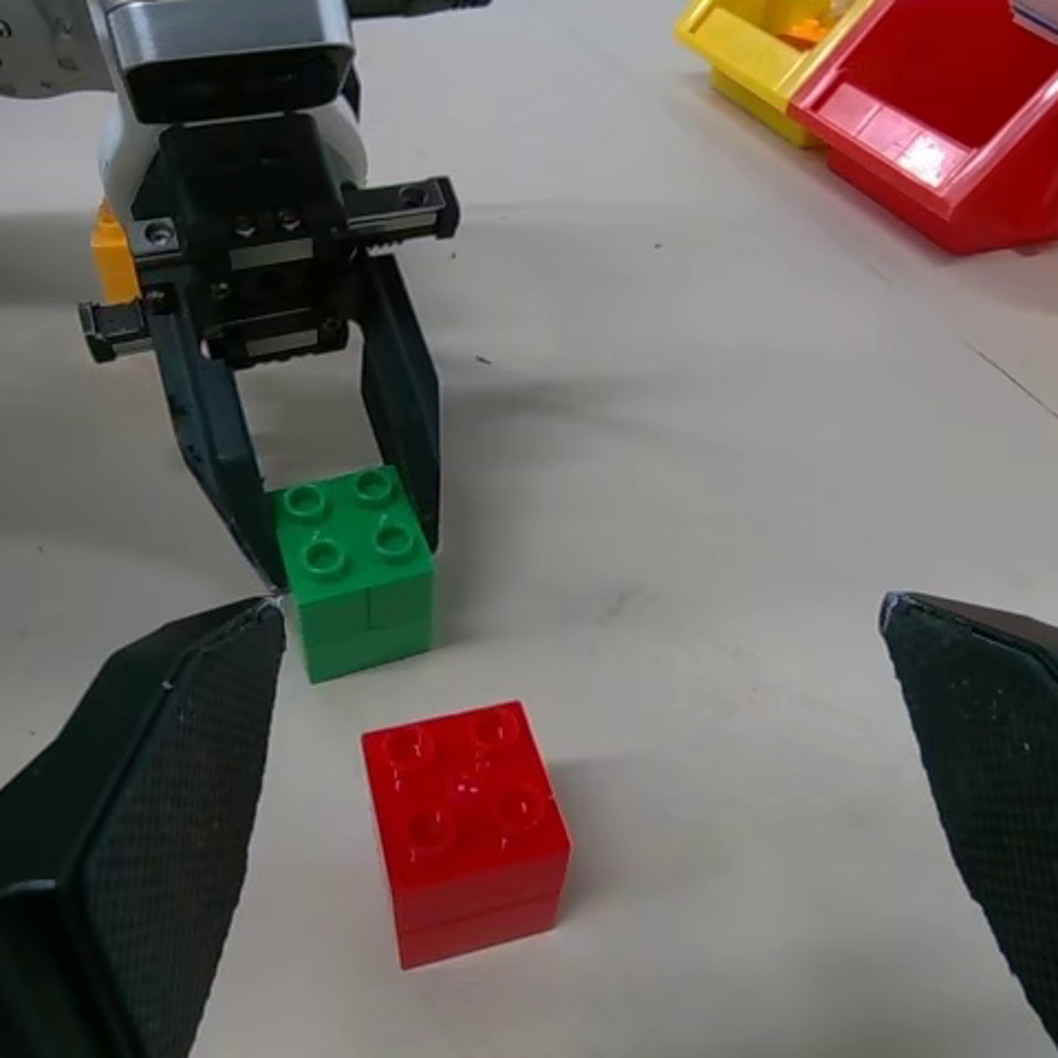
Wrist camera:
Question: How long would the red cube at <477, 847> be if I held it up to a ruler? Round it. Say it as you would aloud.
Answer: four centimetres

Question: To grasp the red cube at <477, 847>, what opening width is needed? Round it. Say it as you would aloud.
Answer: three centimetres

